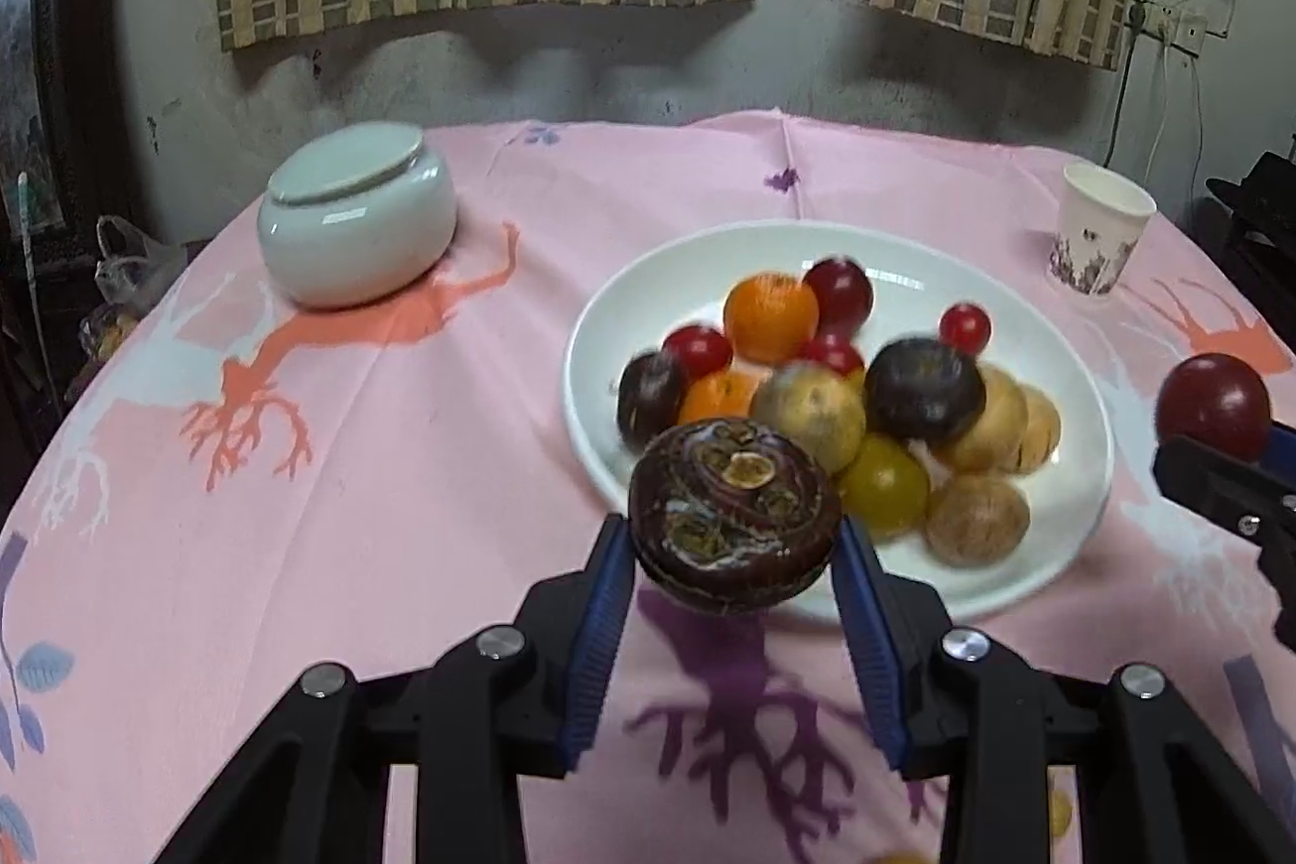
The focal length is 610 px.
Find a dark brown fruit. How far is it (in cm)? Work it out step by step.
Position in the image: (736, 513)
Opposite edges: (629, 519), (839, 510)
Size in the image = sqrt((839 - 629)^2 + (519 - 510)^2) = 210 px
Physical size: about 3.9 cm
Distance = focal length * physical size / size in the image = 610 * 3.9 / 210 = 11.3 cm
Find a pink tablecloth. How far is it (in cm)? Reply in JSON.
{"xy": [334, 538], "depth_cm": 20.5}
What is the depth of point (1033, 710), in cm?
5.8
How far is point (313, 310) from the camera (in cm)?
31.8
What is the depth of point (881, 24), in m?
0.862
